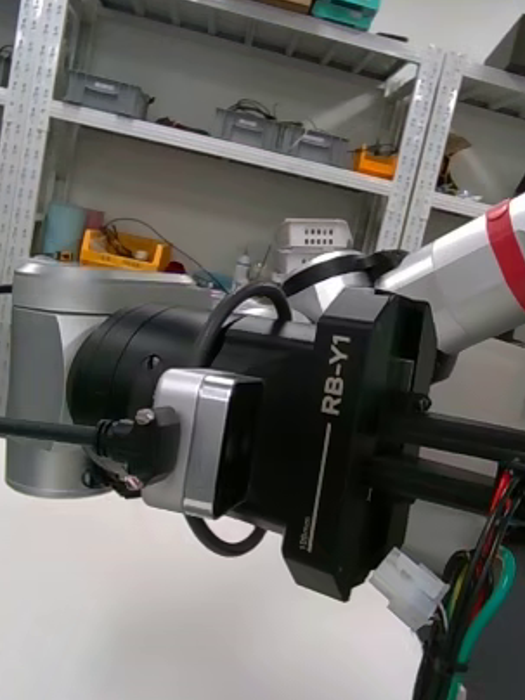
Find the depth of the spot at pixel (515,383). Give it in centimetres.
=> About 194.1 cm from the camera.
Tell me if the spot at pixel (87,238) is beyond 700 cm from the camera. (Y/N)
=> N
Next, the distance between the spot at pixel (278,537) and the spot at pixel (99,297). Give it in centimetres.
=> It comes to 65.1 cm.
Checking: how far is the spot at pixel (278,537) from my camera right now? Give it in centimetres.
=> 91.4 cm, roughly.
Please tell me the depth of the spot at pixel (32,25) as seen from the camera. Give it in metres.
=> About 2.708 m from the camera.
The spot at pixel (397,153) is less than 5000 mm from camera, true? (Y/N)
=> Y
